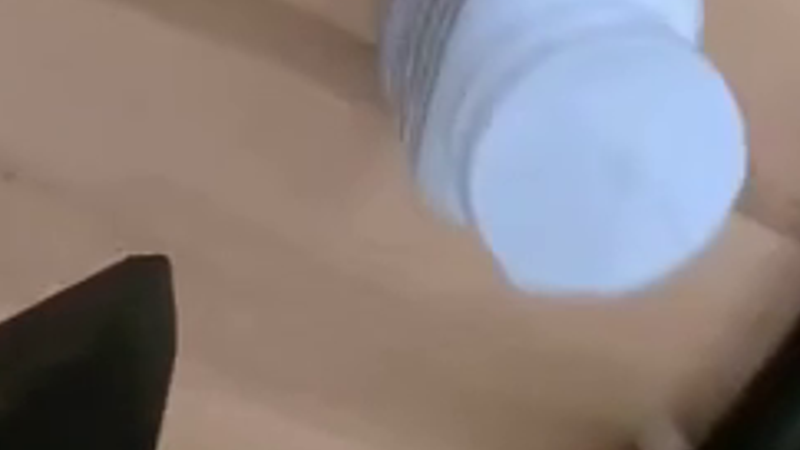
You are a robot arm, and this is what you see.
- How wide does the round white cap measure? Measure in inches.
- 1.5 in
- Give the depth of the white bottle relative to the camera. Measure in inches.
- 5.7 in
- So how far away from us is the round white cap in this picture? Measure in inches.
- 5.8 in
